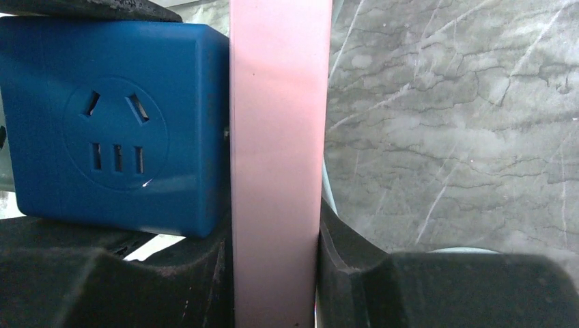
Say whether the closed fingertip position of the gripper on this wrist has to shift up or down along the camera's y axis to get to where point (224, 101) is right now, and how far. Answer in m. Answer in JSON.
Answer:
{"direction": "up", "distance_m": 0.036}

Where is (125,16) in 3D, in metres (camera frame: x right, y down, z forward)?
(-0.044, -0.038, 0.077)

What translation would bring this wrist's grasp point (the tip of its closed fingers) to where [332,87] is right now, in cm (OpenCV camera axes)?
(2.6, -5.9, 0.7)

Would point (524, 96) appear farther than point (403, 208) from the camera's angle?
No

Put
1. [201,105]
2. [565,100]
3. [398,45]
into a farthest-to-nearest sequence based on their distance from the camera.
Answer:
[398,45], [565,100], [201,105]

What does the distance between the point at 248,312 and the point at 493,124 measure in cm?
12.3

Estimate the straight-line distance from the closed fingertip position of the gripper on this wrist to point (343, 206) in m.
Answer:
0.034

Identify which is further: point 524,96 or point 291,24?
point 524,96

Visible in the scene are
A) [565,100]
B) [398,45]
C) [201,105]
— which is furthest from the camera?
[398,45]

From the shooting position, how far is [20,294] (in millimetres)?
30

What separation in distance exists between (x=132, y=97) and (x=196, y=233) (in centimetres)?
4.1

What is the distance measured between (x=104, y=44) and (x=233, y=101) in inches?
1.36

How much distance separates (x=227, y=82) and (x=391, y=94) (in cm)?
8.8

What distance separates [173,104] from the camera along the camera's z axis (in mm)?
75

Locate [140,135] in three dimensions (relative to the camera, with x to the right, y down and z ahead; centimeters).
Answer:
(-4.1, -0.7, 7.8)

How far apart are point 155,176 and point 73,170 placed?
0.077 feet

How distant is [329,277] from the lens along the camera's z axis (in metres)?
0.066

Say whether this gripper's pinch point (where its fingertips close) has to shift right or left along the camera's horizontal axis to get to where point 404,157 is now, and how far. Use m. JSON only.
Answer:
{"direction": "right", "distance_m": 0.059}

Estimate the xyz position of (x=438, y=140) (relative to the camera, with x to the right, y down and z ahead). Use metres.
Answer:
(0.066, -0.010, 0.136)

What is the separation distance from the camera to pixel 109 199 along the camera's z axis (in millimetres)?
82

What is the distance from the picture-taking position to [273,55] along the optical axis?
80 millimetres

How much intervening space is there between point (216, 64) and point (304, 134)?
1.20 inches

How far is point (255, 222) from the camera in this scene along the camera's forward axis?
0.092 metres

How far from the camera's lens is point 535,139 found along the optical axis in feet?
0.391

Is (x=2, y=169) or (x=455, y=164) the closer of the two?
(x=2, y=169)

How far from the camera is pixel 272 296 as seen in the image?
0.316 feet

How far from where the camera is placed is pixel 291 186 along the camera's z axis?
89mm
